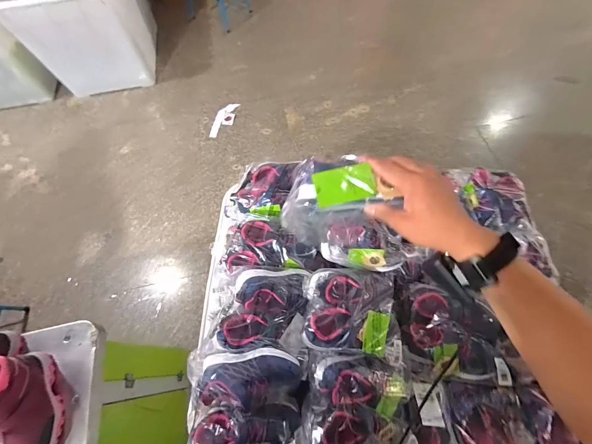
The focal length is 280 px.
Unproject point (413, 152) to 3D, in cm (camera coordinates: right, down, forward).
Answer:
(67.3, -39.8, 163.1)

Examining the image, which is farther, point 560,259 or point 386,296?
point 560,259

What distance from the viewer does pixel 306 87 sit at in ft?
6.779

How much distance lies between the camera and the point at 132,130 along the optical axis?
6.341 feet

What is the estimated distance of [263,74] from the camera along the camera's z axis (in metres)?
2.058

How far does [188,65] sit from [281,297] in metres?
2.334

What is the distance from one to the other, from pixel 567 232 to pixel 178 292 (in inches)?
80.30

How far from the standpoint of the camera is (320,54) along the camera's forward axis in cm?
225.6

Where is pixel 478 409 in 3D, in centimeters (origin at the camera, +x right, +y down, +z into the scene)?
(36.9, 37.8, 57.2)

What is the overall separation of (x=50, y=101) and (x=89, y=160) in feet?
2.441

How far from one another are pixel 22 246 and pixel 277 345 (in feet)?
5.706

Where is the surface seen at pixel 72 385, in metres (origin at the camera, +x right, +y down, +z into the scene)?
(-0.527, 0.384, 0.676)

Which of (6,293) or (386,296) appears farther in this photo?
(6,293)

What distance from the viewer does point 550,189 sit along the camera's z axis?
5.087 ft

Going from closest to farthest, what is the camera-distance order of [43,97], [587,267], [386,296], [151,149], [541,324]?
[541,324] → [386,296] → [587,267] → [151,149] → [43,97]

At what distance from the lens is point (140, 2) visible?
2.096 metres

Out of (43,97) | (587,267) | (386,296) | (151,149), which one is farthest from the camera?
(43,97)

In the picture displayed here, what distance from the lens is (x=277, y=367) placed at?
537 mm

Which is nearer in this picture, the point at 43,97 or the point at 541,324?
the point at 541,324

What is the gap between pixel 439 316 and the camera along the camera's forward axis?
2.111 feet

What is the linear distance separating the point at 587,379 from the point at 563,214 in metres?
1.689

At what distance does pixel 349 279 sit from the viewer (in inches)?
23.58

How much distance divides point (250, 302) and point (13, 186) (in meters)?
2.037
